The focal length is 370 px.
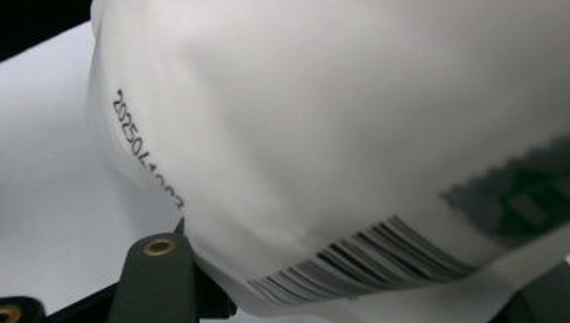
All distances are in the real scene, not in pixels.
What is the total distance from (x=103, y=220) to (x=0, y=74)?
230mm

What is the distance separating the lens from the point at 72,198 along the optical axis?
0.183 metres

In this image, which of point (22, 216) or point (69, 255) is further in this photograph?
point (22, 216)

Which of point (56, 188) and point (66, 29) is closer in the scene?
point (56, 188)

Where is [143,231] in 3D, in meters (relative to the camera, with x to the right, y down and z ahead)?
(-0.061, 0.030, 0.157)

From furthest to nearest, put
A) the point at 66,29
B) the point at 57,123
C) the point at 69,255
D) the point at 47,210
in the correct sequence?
the point at 66,29 → the point at 57,123 → the point at 47,210 → the point at 69,255

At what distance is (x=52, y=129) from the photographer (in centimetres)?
23.1

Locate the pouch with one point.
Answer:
(371,116)

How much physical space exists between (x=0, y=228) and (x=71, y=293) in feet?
0.236

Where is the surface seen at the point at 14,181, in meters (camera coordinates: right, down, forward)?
(-0.152, 0.011, 0.204)

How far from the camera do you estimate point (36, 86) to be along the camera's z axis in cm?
27.7

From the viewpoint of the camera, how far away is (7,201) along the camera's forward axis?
19.4 cm

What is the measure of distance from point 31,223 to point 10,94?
0.154m

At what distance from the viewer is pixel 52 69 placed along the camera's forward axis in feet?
0.946

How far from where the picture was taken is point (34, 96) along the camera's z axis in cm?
26.6

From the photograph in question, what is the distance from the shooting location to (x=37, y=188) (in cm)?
19.5

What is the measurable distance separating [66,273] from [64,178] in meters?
0.063

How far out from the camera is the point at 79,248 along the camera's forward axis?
0.160m
